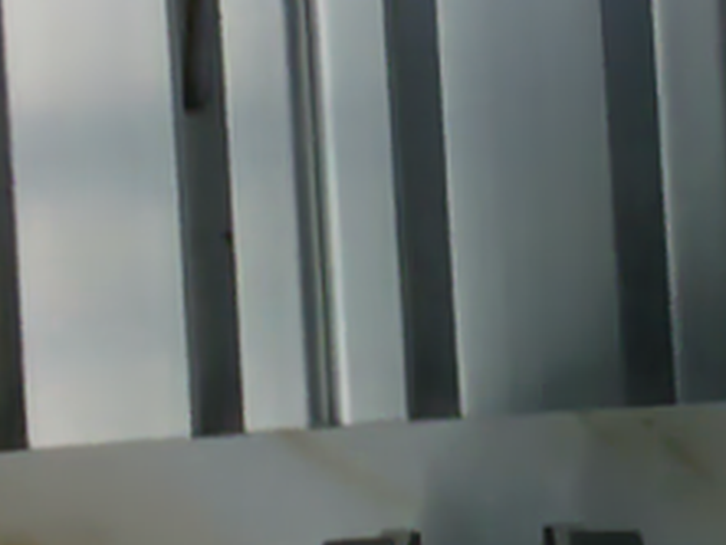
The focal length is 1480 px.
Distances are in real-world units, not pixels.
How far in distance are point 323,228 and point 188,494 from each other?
5.4 centimetres

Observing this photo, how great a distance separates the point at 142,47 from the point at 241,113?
2.2cm

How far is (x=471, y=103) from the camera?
271 millimetres

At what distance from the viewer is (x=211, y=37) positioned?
0.276m

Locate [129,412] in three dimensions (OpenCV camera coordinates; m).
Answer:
(-0.043, 0.025, 0.283)

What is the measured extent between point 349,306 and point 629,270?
0.171 ft

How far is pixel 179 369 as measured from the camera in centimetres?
28.1

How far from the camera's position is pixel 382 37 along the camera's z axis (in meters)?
0.271

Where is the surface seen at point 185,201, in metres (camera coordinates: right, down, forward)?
(-0.033, -0.013, 0.279)

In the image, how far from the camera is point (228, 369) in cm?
28.2

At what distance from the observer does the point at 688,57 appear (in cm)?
26.5

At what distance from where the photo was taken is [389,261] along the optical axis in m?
0.275

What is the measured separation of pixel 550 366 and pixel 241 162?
6.8cm

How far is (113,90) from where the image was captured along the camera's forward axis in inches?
10.95

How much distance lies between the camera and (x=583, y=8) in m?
0.267

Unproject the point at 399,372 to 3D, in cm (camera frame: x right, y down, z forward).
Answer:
(0.7, 1.8, 27.7)
